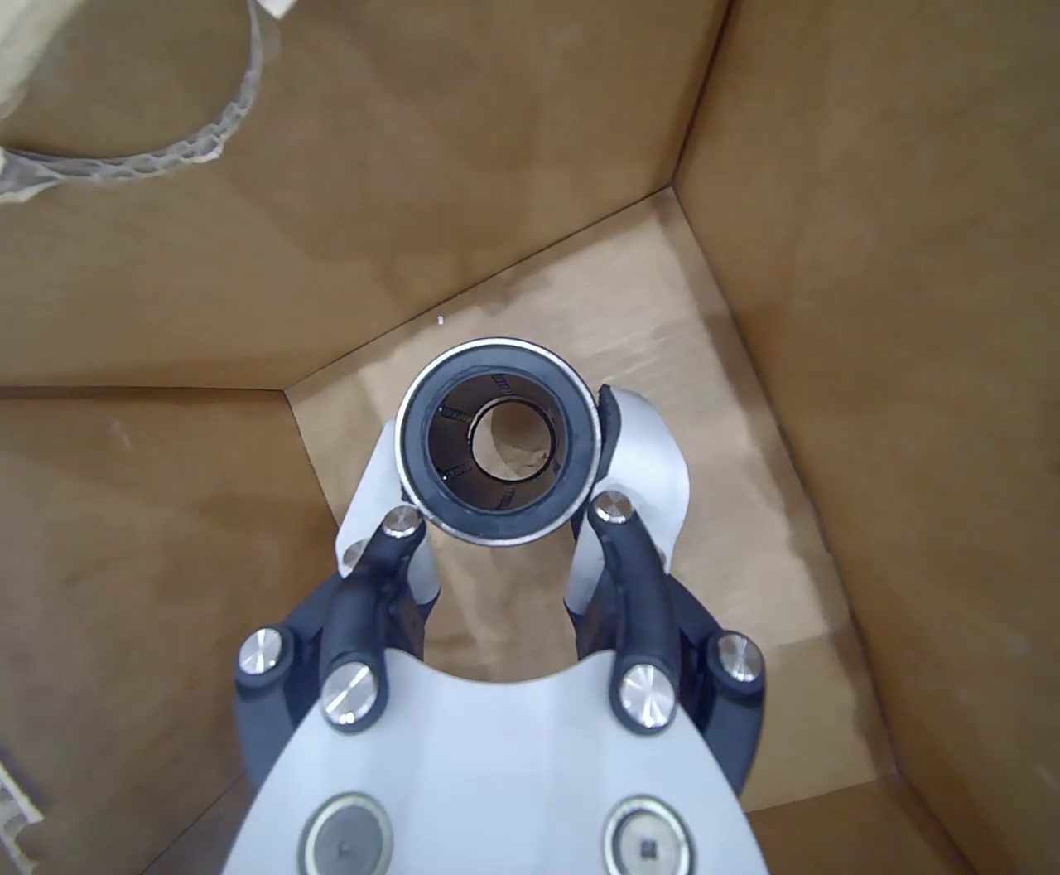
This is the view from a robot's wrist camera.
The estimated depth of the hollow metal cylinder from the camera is 18.8 cm.
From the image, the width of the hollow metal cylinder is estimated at 4.9 cm.
